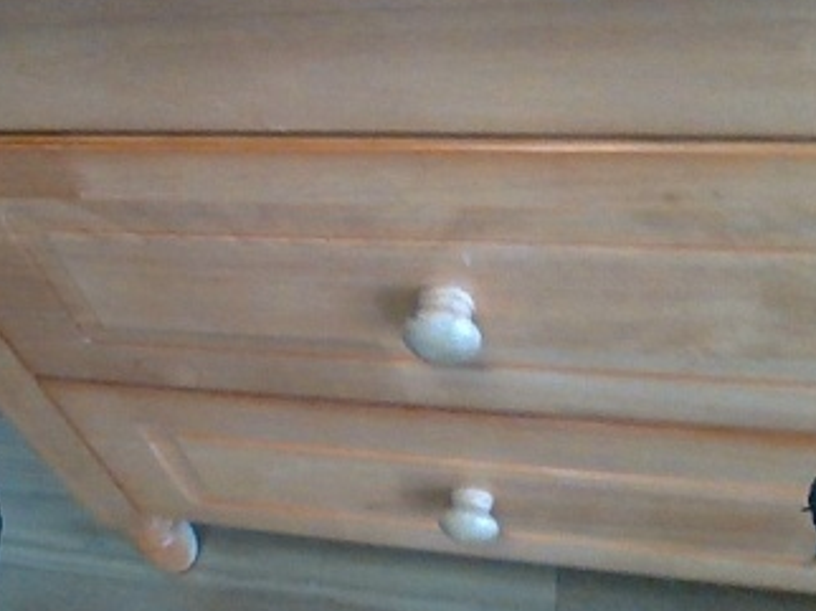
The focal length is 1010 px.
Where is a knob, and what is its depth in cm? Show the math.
Position in the image: (442, 333)
Opposite edges: (442, 287), (442, 363)
Apparent span = 363 - 287 = 76 px
True span ~ 2.4 cm
Distance from the camera = focal length * true span / apparent span = 1010 * 2.4 / 76 = 31.9 cm
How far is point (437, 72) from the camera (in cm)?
25.4
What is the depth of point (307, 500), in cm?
49.1
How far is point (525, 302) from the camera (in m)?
0.322
